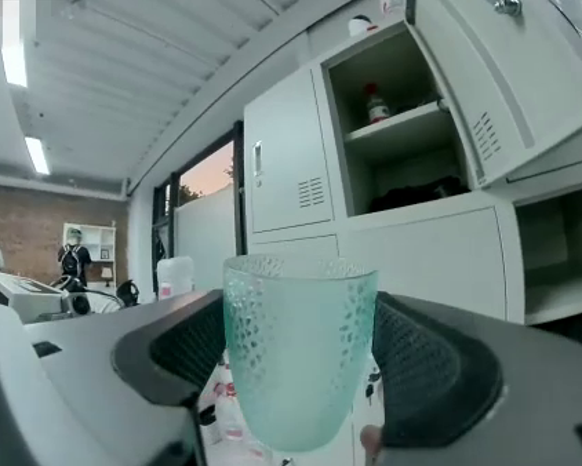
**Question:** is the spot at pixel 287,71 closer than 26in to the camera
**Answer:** Nope.

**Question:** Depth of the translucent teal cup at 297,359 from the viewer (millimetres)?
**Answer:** 77mm.

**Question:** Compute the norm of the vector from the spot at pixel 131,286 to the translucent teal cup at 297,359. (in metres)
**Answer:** 2.268m.

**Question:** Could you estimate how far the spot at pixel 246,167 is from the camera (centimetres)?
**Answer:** 61.7cm.

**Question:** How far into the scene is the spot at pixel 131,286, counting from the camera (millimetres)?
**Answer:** 1717mm.

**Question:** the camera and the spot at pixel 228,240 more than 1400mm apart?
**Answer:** Yep.

